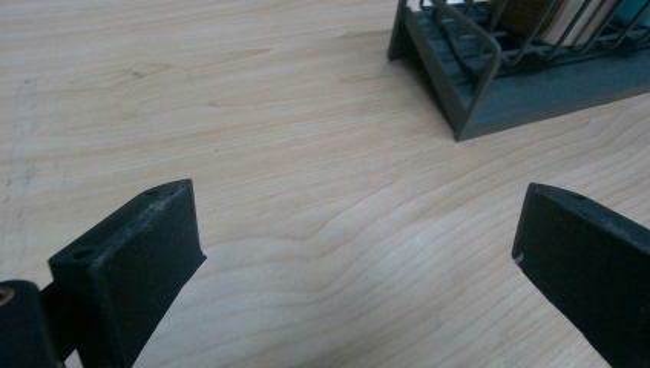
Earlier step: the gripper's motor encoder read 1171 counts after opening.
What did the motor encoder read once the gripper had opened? It read 1171 counts.
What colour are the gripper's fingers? The gripper's fingers are black.
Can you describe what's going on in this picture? Two gripper fingers are held open over a mostly empty light wood surface. At the top right there is part of a dark wire rack with a few items in it, only partly in view.
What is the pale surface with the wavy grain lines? A wooden tabletop
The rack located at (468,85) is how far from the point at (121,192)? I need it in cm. 20.1
